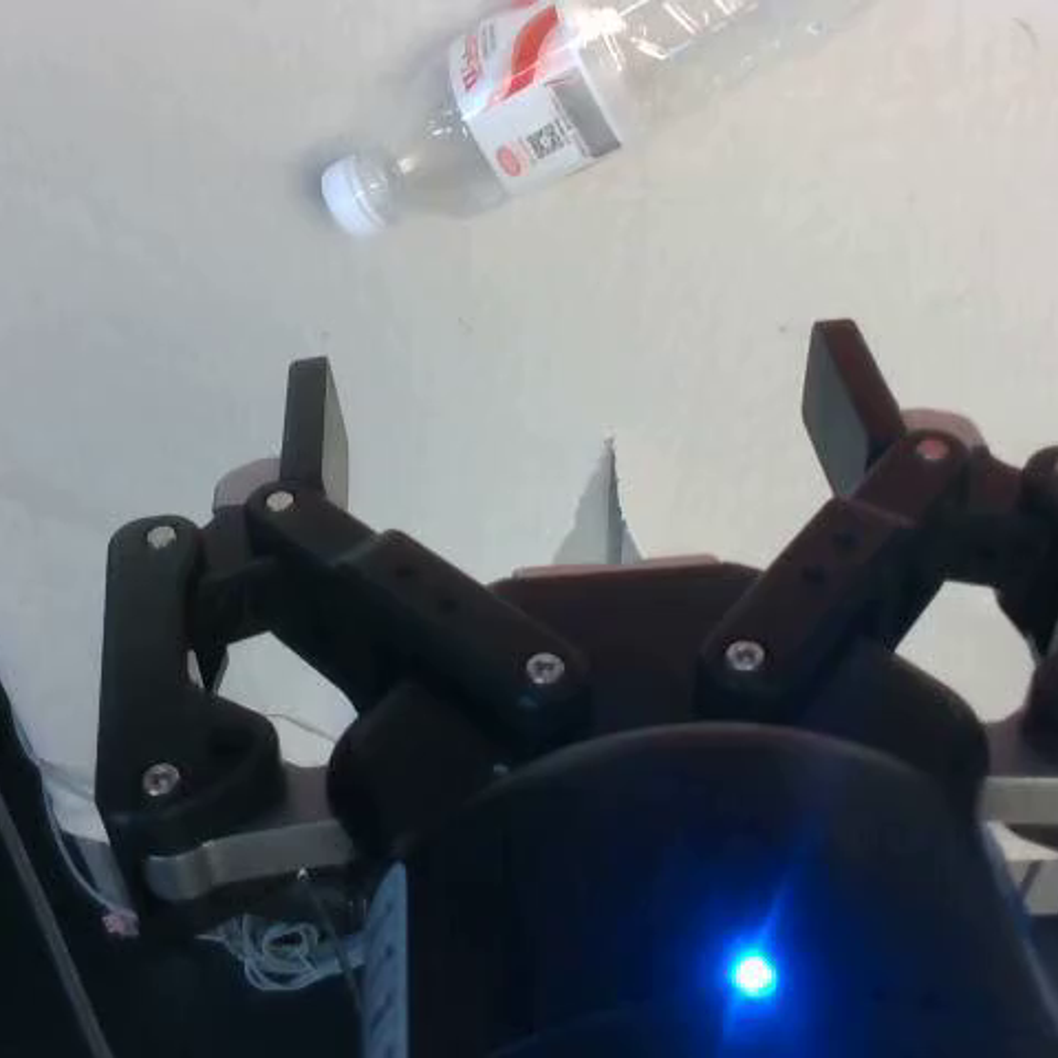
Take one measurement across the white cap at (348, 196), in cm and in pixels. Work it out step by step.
Physical size ≈ 3.3 cm
Edge pixels: (333, 161), (366, 236)
Size in the image = √((366 − 333)² + (236 − 161)²) = 82 px
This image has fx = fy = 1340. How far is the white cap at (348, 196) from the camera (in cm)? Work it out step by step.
Distance = focal length × physical size ÷ size in the image = 1340 × 3.3 ÷ 82 = 53.9 cm
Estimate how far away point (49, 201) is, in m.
0.605
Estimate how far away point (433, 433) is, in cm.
69.8
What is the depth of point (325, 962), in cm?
107.7
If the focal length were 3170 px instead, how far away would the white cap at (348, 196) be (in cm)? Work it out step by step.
Distance = focal length × physical size ÷ size in the image = 3170 × 3.3 ÷ 82 = 127.6 cm
